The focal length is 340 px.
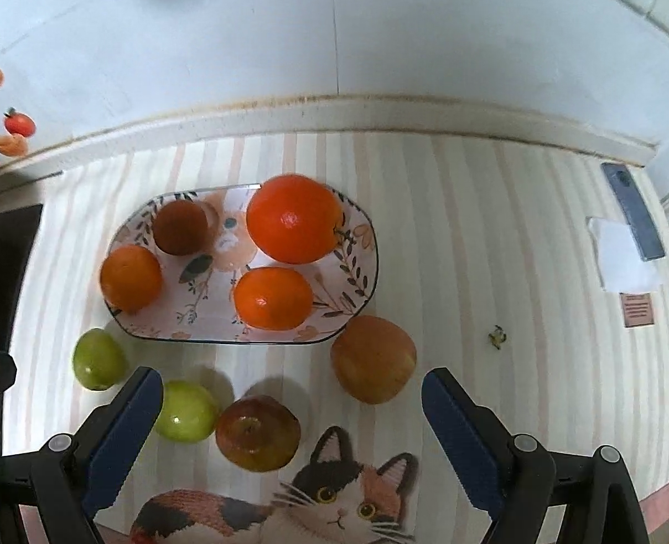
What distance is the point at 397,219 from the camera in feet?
1.122

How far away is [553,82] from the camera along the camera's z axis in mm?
299

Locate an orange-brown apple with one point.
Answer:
(374, 358)

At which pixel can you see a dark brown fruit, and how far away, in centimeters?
(180, 227), 28.6 centimeters

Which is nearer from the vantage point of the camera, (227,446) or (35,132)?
(227,446)

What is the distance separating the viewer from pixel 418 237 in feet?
1.096

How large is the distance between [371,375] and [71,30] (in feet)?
1.408

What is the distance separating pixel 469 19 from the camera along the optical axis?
0.804ft

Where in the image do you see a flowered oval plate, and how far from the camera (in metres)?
[211, 288], 0.310 metres

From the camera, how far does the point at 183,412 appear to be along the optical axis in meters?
0.235

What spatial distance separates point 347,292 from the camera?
0.300 metres

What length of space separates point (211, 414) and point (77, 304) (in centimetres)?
22.3

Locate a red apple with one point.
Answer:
(258, 433)

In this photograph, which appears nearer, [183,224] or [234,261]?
[183,224]

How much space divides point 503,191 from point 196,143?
378mm

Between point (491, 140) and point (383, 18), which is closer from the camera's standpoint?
point (383, 18)

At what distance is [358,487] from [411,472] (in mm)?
47

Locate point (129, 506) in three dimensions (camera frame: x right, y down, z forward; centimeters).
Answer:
(-19.4, 23.5, 23.4)

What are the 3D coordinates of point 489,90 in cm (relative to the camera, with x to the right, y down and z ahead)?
(18.7, -21.0, 33.0)

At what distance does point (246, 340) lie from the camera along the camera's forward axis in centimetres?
27.6

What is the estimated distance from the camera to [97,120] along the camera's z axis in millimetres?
333
